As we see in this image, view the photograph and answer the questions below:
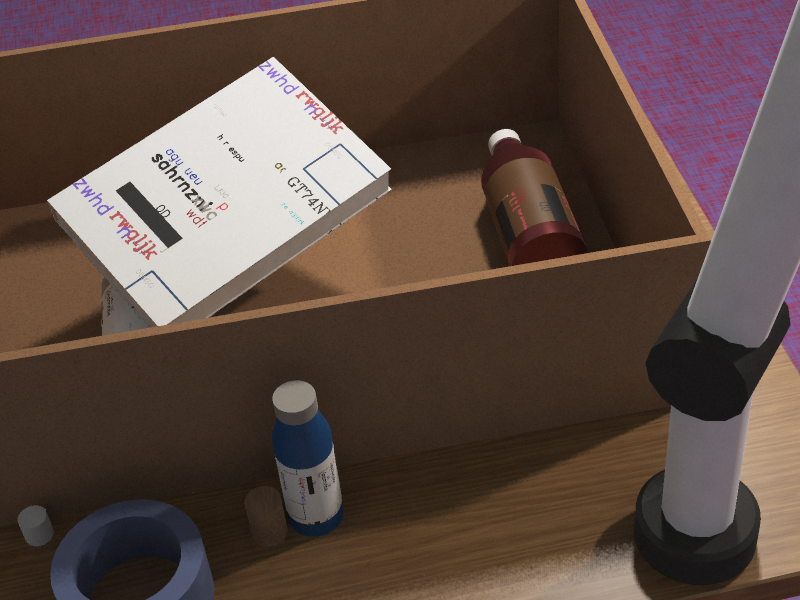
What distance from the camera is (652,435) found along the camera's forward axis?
1058 mm

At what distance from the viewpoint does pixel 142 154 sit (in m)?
1.141

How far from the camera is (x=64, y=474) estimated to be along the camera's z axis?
1012mm

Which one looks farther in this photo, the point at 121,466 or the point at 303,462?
the point at 121,466

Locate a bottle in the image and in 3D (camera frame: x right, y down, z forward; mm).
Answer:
(306,461), at (-65, 113, 952)

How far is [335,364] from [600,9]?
6.644 ft

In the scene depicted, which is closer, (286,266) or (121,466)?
(121,466)

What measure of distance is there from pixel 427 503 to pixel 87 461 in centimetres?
25.5

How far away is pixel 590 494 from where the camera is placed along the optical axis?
102.1 centimetres

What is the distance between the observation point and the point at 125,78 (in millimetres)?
1246

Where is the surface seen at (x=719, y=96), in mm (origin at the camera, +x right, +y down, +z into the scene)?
(608, -387, 2589)

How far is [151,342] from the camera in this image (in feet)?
3.079

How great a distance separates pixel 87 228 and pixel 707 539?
54.2 cm

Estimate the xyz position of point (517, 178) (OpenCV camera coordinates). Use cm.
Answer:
(10.3, -10.6, 119.2)

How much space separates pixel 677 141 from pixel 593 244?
134.2 centimetres

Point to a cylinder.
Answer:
(266,516)

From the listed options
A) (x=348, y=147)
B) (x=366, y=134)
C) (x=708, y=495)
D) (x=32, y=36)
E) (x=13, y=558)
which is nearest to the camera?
(x=708, y=495)

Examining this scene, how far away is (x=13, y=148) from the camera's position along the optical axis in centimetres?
127.6

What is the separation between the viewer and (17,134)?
1.266 m
